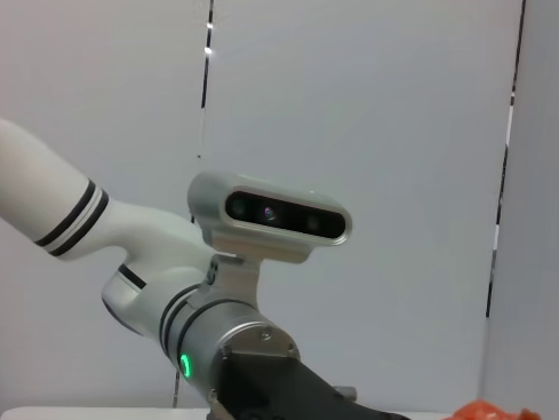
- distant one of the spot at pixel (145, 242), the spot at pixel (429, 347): The spot at pixel (429, 347).
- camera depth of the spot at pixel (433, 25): 88 cm.
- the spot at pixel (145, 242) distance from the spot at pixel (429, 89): 51 cm.
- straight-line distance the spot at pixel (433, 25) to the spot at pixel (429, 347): 42 cm.
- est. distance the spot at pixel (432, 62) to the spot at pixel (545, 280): 31 cm.
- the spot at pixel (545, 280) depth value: 81 cm.
